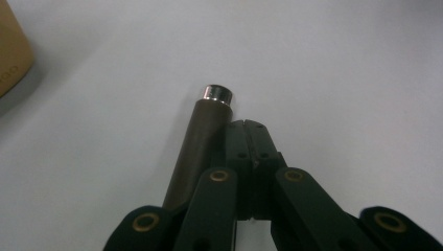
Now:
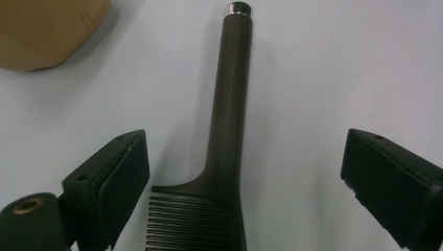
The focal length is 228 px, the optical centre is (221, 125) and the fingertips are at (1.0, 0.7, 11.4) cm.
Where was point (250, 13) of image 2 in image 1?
[230, 99]
